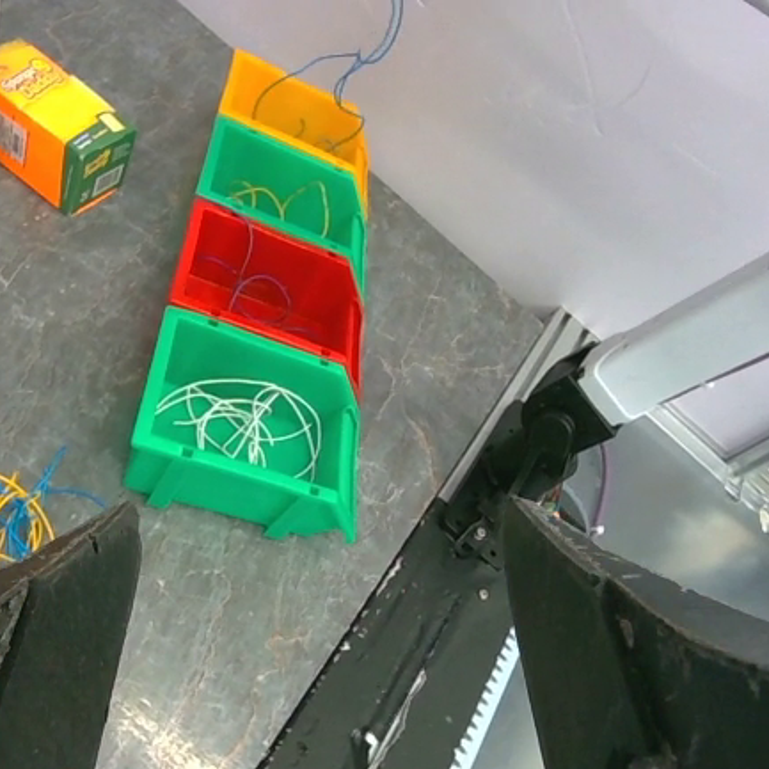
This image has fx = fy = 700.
Q1. The green plastic bin at 198,347 is the target. Does the yellow bin at 301,114 need to go farther from the camera or closer to it to reach it? Answer with one word.
A1. Closer

Q2. Is the 6 centimeters opening of the gripper too small for the green plastic bin at 198,347?
A2. Yes

Q3. In this photo, which way must the yellow bin at 301,114 travel vertically to reach the green plastic bin at 198,347: up or down?
A3. Down

Q4. Which direction must the green plastic bin at 198,347 be moved, horizontally, to be centred in the photograph?
A4. Right

